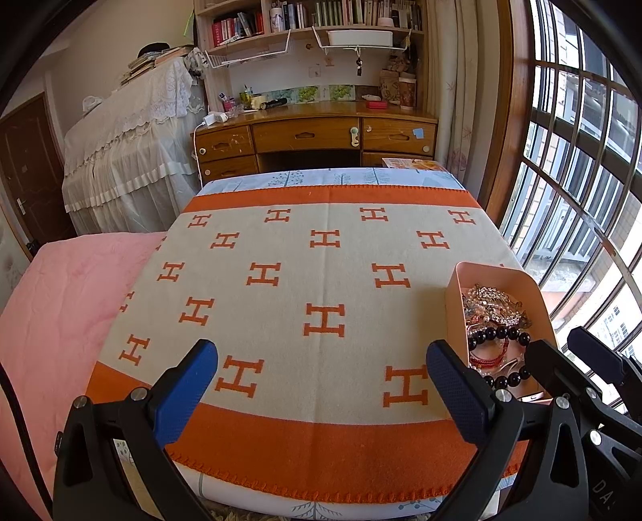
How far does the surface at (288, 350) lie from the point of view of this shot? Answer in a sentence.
Measured from the camera, the surface at (288, 350) is 0.256 meters away.

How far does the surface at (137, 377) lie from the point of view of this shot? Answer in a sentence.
Measured from the camera, the surface at (137, 377) is 0.231 meters away.

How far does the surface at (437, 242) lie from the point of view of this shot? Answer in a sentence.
Measured from the camera, the surface at (437, 242) is 0.360 meters away.

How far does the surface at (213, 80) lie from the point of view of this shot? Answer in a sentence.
Measured from the camera, the surface at (213, 80) is 1.001 meters away.

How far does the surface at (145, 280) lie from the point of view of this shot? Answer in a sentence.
Measured from the camera, the surface at (145, 280) is 0.353 meters away.

